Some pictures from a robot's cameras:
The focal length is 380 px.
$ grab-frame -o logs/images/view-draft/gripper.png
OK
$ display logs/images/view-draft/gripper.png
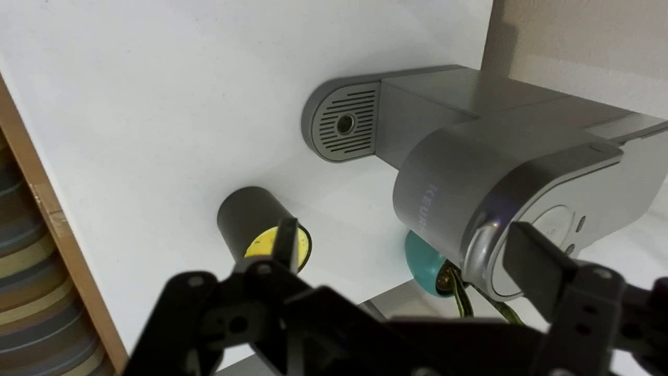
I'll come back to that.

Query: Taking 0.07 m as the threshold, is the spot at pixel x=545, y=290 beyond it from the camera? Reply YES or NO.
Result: YES.
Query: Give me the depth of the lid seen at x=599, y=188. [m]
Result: Roughly 0.311 m.
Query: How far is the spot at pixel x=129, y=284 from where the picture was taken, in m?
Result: Roughly 0.478 m.
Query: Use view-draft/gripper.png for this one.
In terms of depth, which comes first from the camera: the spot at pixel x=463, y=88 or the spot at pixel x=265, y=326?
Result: The spot at pixel x=265, y=326.
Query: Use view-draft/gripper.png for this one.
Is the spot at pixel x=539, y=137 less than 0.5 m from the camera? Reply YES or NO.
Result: YES.
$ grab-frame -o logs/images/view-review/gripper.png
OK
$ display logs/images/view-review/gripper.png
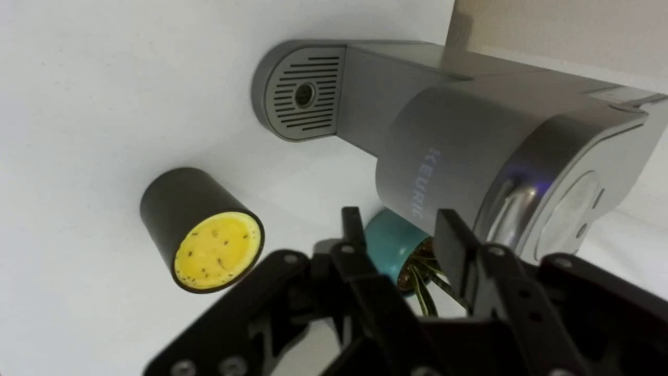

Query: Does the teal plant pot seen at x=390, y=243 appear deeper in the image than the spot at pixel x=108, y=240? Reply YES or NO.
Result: YES.
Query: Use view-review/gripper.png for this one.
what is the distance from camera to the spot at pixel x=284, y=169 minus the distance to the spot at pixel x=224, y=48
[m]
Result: Roughly 0.115 m.
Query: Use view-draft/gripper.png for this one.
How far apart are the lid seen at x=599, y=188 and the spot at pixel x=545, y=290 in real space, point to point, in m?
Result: Roughly 0.233 m.
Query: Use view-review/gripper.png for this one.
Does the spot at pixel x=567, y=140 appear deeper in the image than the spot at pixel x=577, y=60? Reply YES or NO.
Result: NO.
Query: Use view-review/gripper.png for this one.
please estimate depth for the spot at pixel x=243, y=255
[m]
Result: Roughly 0.361 m.
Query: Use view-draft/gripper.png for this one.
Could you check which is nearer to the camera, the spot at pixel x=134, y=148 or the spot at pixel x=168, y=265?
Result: The spot at pixel x=134, y=148.
